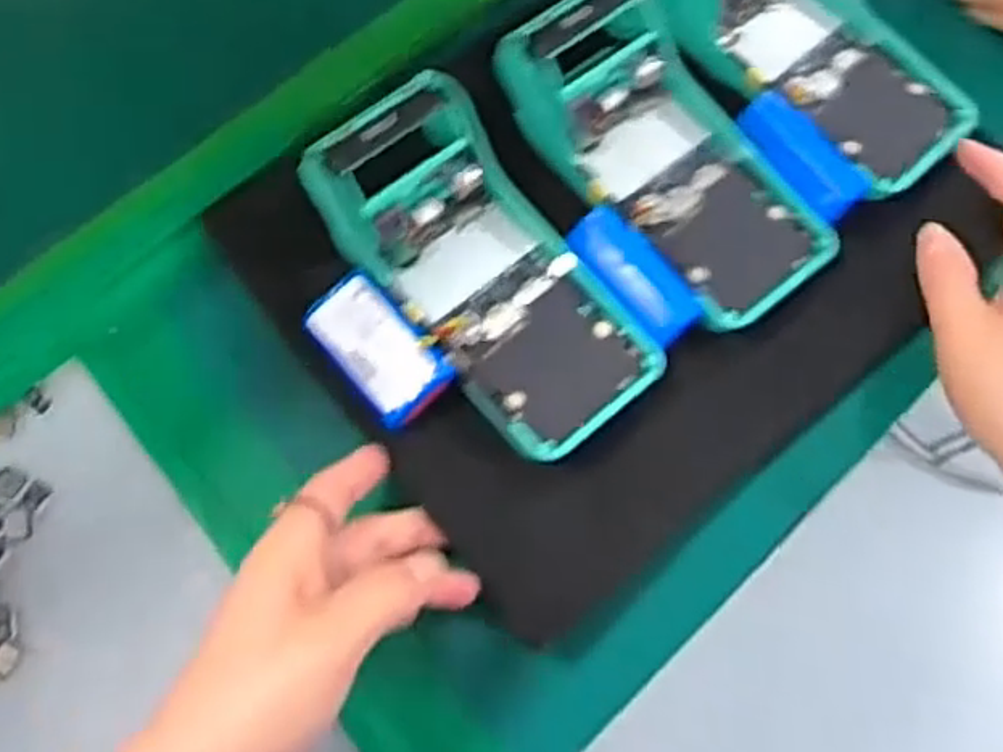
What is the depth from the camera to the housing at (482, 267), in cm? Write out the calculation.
Edge pixels: (359, 115), (600, 429)
Real span parallel to the image plane ≈ 18.0 cm
Span in the image = √((600 − 359)² + (429 − 115)²) = 396 px
Focal length ≈ 990 px
Depth = focal length × real span ÷ span in the image = 990 × 18.0 ÷ 396 = 45.0 cm
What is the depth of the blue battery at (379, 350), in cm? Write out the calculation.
Edge pixels: (325, 293), (426, 405)
Real span parallel to the image plane ≈ 6.6 cm
Span in the image = √((426 − 325)² + (405 − 293)²) = 151 px
Depth = focal length × real span ÷ span in the image = 990 × 6.6 ÷ 151 = 43.3 cm
